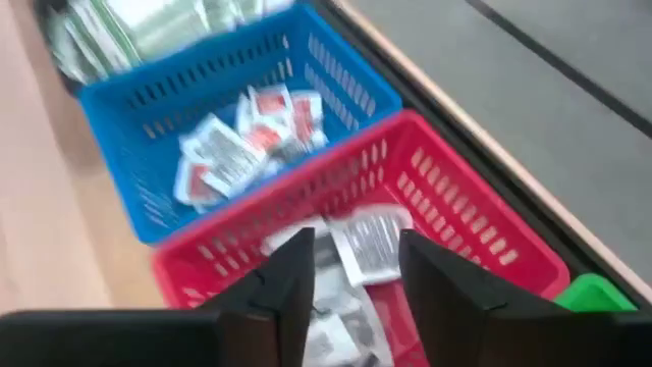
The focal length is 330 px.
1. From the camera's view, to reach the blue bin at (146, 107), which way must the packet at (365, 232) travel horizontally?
left
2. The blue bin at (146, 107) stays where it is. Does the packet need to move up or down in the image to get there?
up
